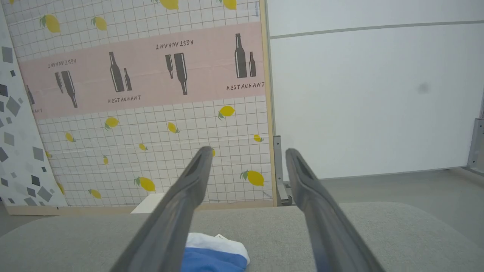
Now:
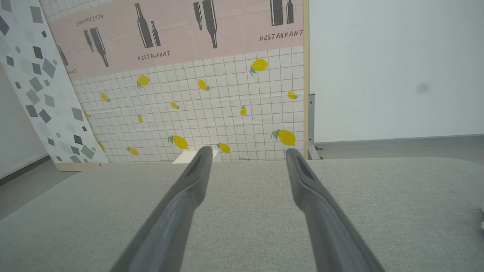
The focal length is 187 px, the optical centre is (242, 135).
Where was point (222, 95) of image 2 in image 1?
[192, 138]
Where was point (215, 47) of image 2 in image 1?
[185, 93]
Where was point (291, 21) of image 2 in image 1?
[254, 74]
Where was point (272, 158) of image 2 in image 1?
[242, 199]
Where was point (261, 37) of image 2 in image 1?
[228, 87]
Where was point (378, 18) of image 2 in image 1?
[329, 72]
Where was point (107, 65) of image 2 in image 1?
[76, 106]
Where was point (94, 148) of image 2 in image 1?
[53, 190]
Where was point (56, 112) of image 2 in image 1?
[14, 151]
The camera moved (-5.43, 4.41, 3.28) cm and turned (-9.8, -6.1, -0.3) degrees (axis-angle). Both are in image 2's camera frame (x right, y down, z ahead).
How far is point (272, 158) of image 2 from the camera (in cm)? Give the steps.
Same point in image 1: (242, 199)
Lens distortion: small
Corrected for the turn = (242, 199) rotated by (9.8, 6.1, 0.3) degrees = (261, 165)
Disparity in x = 261 - 272 = -11 px
Pixels from centre = 261 - 242 = 19 px
Depth = (focal length * move right - pixels from centre * move ahead) / disparity = (187 * (-5.43) - 19 * 3.28) / (-11) = (-1015.41 - 62.32) / (-11) = -1077.73 / (-11) = 98.0 cm
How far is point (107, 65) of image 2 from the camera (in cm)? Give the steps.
Same point in image 1: (76, 106)
Lens distortion: too large to triangulate
Depth ≈ 92.7 cm
